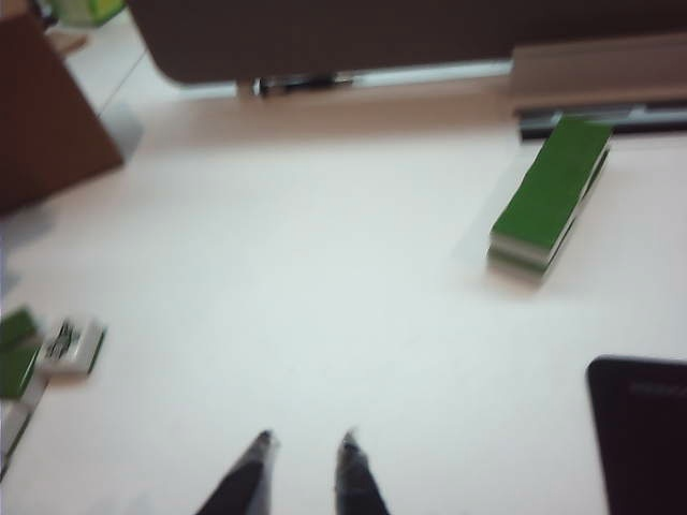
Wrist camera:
<question>Which is closer: the spot at pixel (248, 319), the spot at pixel (96, 195)?</question>
<answer>The spot at pixel (248, 319)</answer>
<question>What distance separates the spot at pixel (471, 237) from the camera?</question>
<answer>16.2in</answer>
<question>Compute the depth of the spot at pixel (583, 195) in camera coordinates.</question>
<answer>15.5in</answer>
<question>ok so the spot at pixel (616, 189) and the spot at pixel (359, 433), which one is further away from the camera in this shot</question>
<answer>The spot at pixel (616, 189)</answer>
<question>Estimate depth: the spot at pixel (348, 151).</question>
<answer>20.4in</answer>
<question>Any idea how far the spot at pixel (96, 195) is from the spot at pixel (248, 319)?</question>
<answer>10.4in</answer>
